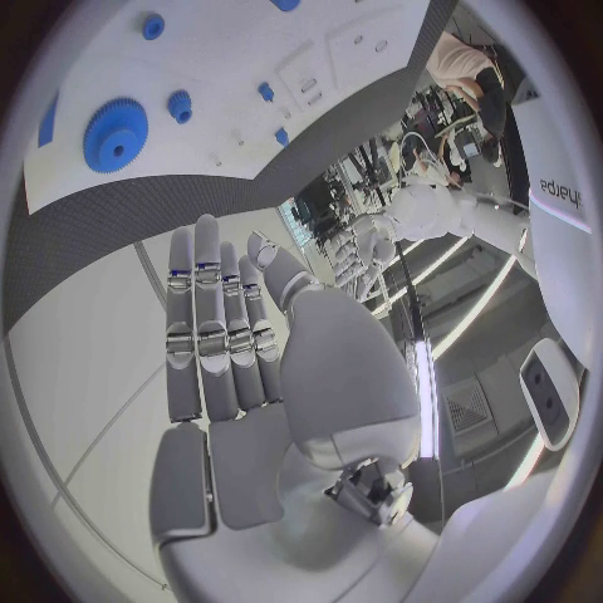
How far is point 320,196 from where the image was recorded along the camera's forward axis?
1.960 m

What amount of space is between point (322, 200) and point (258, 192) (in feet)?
5.628

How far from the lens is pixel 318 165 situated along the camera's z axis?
0.550 m

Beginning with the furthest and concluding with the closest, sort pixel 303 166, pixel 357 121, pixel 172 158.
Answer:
1. pixel 303 166
2. pixel 357 121
3. pixel 172 158

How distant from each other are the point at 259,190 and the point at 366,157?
2.012ft

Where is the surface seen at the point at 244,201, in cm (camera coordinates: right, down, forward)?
(-16.0, -24.6, 47.3)

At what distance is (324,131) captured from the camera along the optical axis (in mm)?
334

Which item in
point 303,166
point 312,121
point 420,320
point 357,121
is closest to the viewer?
point 312,121

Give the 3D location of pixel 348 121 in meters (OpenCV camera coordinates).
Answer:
(0.134, -0.372, 0.329)

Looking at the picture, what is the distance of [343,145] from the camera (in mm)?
475

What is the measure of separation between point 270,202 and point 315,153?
0.280 metres

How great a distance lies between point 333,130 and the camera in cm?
34.7

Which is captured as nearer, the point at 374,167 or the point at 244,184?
the point at 244,184

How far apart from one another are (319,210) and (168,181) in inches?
80.48

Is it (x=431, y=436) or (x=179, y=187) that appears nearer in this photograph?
(x=179, y=187)

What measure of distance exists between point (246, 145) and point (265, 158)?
0.092 m

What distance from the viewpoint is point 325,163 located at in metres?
0.578

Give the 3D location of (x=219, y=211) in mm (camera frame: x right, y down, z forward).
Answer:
(-213, -199, 416)

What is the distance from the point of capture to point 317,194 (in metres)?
1.973

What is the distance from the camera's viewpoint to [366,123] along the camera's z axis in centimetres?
37.7

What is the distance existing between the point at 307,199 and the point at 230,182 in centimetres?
197.2

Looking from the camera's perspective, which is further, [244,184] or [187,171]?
[244,184]

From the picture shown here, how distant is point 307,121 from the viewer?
0.262 meters
